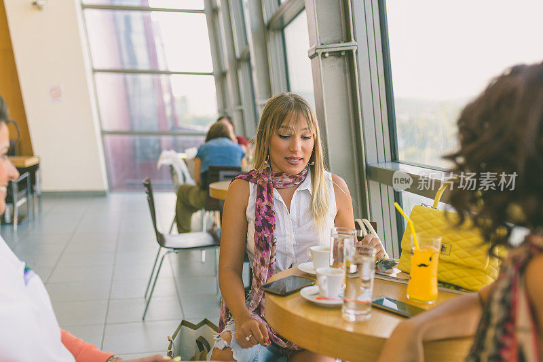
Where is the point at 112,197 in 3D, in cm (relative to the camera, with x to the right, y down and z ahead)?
(-281, 30, 828)

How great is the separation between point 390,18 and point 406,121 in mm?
579

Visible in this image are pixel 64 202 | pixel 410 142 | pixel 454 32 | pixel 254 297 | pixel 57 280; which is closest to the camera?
pixel 254 297

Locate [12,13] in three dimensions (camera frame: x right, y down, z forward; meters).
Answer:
(-4.21, -2.72, 7.64)

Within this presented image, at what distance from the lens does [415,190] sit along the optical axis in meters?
2.24

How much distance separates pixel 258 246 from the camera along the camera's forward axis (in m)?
1.70

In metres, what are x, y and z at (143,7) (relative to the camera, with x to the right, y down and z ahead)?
(-2.34, -3.17, 8.59)

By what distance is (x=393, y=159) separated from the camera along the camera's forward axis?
2.74 meters

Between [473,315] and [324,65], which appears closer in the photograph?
[473,315]

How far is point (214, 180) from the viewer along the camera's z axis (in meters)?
4.25

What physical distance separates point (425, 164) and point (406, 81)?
471 millimetres

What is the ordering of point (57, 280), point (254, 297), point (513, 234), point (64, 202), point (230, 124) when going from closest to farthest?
point (513, 234)
point (254, 297)
point (57, 280)
point (230, 124)
point (64, 202)

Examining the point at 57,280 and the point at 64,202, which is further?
the point at 64,202

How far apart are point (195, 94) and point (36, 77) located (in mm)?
2728

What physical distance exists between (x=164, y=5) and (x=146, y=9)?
1.11 feet

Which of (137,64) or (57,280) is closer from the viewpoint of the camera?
(57,280)

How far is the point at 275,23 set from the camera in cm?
493

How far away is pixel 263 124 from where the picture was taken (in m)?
1.88

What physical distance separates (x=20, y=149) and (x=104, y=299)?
596 cm

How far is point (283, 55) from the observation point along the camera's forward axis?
519 cm

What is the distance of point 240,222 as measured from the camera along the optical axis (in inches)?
68.9

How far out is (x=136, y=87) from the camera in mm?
8797

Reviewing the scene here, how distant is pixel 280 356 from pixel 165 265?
9.36 feet
